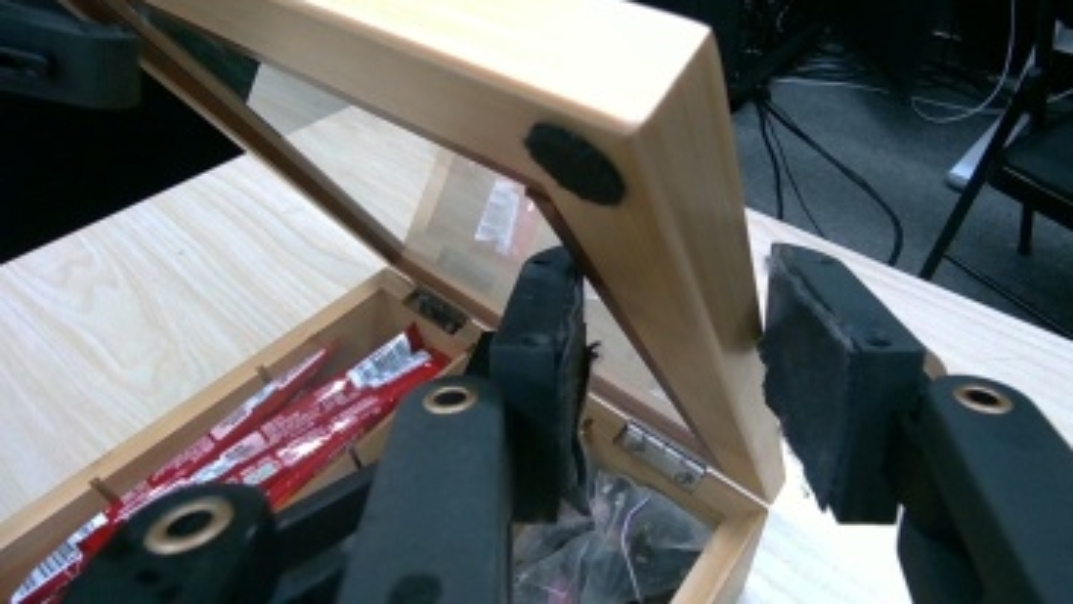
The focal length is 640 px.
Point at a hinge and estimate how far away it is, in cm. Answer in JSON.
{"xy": [649, 447], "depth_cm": 26.3}
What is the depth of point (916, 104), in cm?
191.0
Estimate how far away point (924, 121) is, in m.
1.835
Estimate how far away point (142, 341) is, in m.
0.400
